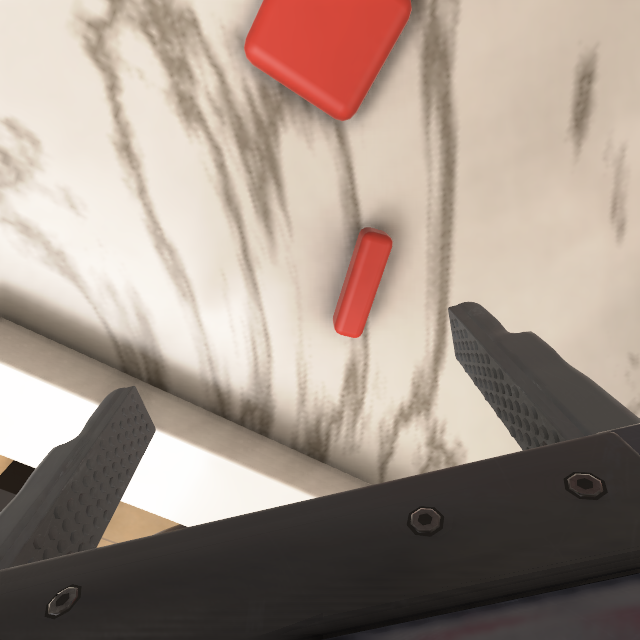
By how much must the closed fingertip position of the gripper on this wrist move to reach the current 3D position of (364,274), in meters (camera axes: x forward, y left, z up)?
(0.037, -0.028, 0.038)

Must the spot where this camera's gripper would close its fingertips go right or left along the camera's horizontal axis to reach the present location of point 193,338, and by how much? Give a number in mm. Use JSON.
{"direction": "left", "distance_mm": 55}

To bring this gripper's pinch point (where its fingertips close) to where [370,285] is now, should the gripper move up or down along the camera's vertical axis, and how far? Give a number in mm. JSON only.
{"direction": "up", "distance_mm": 33}

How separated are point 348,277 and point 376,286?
0.52 inches

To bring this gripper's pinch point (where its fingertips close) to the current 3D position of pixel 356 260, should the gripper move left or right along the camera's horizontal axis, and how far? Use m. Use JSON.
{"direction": "right", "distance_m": 0.025}

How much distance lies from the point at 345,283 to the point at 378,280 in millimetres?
16

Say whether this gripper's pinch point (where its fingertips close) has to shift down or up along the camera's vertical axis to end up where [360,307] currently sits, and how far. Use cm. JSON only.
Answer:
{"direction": "up", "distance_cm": 2.4}

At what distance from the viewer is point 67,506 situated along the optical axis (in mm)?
107

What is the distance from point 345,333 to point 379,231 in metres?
0.048

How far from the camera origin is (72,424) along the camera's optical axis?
0.200 m

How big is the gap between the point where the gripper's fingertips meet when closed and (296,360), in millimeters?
71

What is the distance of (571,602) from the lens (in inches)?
1.73

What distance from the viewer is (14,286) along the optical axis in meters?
0.206

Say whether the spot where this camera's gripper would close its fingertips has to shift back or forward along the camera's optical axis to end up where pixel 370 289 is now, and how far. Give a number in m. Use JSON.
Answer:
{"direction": "forward", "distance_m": 0.040}

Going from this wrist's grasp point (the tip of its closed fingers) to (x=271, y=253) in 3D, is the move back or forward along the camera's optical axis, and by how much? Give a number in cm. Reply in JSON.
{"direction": "forward", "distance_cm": 5.0}

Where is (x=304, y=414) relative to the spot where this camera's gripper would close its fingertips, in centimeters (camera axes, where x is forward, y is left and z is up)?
(8.4, 0.0, -3.3)

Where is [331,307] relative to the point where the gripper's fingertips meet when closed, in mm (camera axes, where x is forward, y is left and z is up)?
(61, -14, 24)

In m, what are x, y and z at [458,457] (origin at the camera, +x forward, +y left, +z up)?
(0.254, -0.080, -0.079)

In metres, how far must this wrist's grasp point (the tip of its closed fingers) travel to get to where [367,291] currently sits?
0.058

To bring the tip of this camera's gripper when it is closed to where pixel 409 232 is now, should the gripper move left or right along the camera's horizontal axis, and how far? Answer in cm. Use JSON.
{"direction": "right", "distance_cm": 5.0}
